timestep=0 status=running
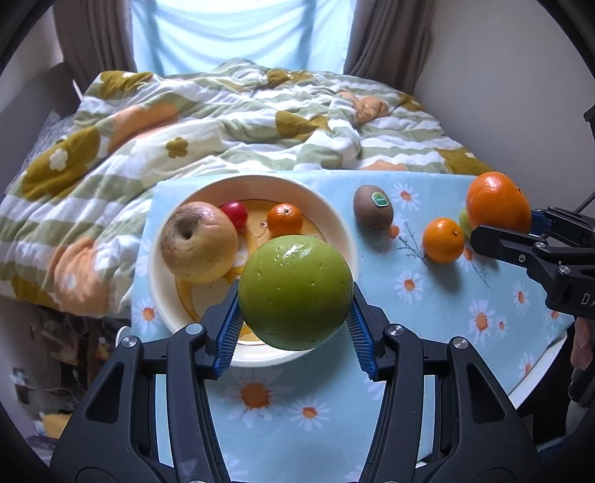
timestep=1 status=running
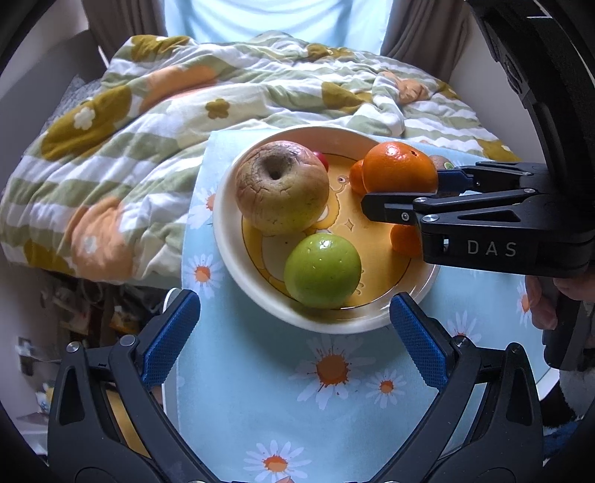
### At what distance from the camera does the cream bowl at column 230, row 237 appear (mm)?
About 169mm.

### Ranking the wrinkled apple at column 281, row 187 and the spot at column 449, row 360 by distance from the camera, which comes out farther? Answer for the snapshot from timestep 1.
The wrinkled apple at column 281, row 187.

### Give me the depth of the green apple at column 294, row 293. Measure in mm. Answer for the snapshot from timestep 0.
About 79mm.

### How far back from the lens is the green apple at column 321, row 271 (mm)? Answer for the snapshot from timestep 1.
About 133mm.

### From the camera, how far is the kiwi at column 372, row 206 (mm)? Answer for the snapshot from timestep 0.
About 251mm.

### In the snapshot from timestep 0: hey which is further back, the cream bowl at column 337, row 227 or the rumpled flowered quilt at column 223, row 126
The rumpled flowered quilt.

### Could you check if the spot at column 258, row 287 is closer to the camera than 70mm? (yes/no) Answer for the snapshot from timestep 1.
No.

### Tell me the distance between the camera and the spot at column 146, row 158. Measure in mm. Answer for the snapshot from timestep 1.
About 464mm.

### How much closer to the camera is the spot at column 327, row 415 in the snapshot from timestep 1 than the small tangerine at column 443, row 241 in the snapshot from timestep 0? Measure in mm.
93mm.

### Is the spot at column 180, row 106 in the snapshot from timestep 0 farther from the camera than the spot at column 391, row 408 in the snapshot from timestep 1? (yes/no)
Yes.

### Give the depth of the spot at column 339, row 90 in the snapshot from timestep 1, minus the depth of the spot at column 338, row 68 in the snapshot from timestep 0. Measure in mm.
-667mm.

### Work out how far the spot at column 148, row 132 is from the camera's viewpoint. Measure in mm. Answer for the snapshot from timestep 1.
About 458mm.

